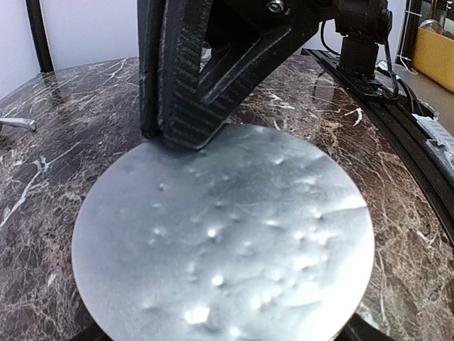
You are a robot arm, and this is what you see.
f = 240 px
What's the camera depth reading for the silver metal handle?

Approximately 234 mm.

